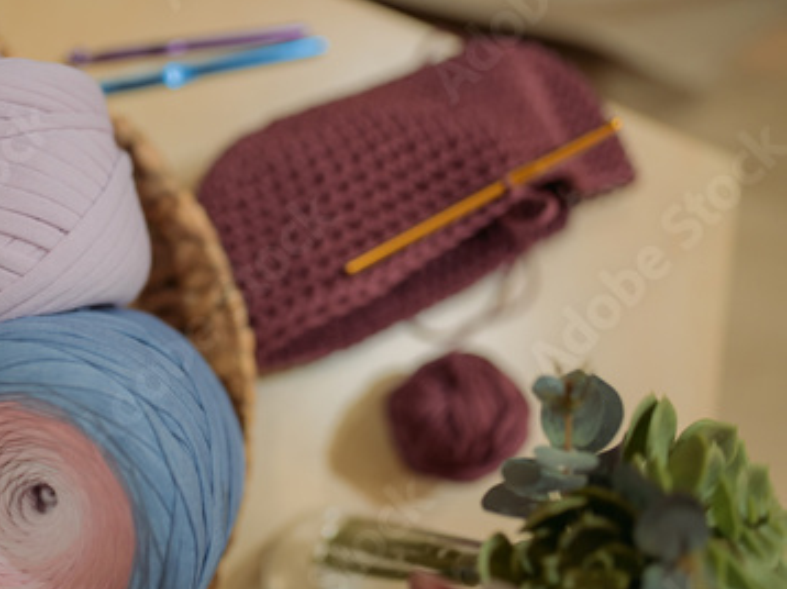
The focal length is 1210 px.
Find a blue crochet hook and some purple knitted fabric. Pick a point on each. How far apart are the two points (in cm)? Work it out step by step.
Blue crochet hook: at (218, 64), depth ≈ 70.6 cm
Purple knitted fabric: at (394, 190), depth ≈ 66.0 cm
Difference across the image ≈ 12.5 cm
Depth difference = 70.6 - 66.0 = 4.6 cm
Total distance = √(difference across the image² + depth difference²) = √(12.5² + 4.6²) = 13.3 cm
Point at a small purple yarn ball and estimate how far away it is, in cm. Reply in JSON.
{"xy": [458, 418], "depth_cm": 63.7}
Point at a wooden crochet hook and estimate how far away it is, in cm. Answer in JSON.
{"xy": [484, 196], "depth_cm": 66.6}
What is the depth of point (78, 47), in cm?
70.0
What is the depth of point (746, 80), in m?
0.736
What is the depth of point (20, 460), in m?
0.478
